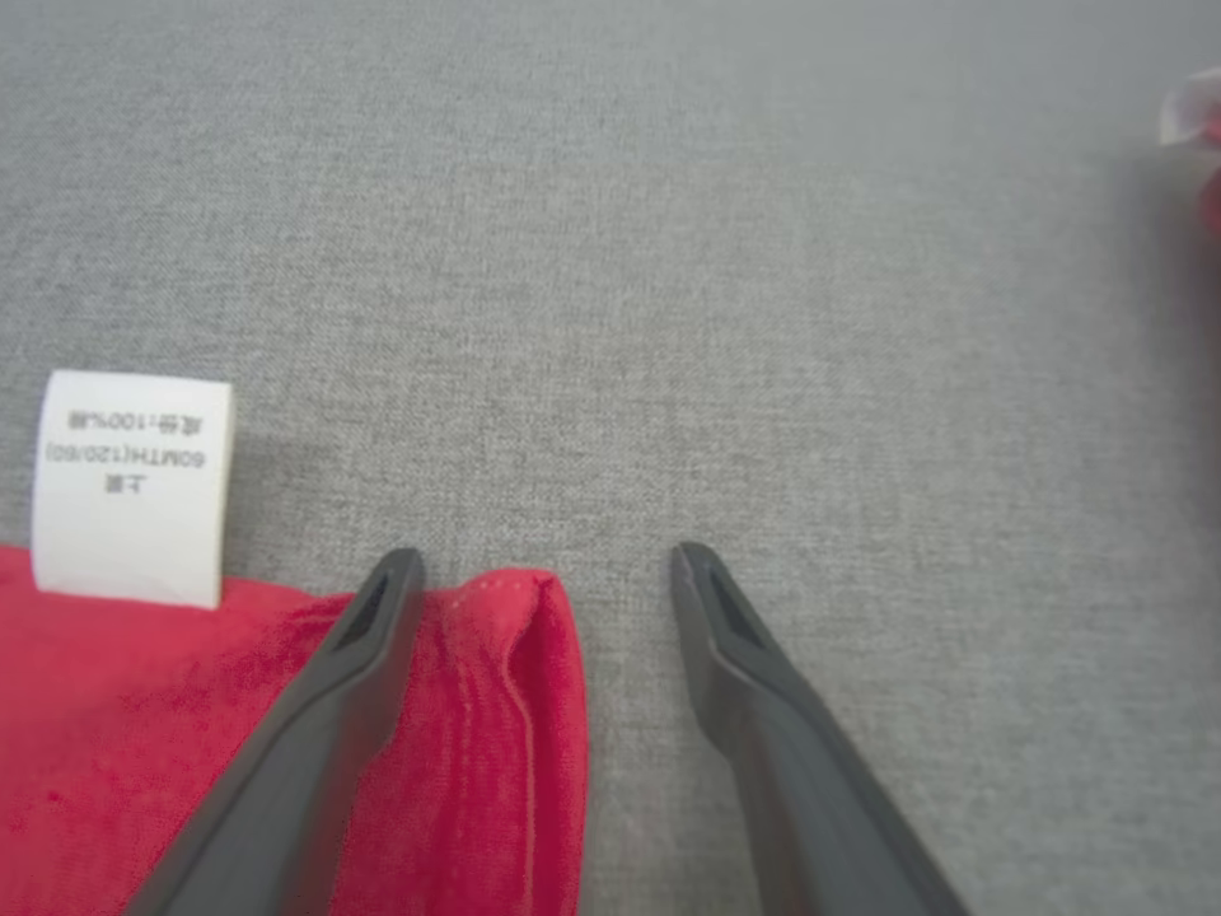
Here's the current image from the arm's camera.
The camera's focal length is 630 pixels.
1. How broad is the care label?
I'd estimate 0.026 m.
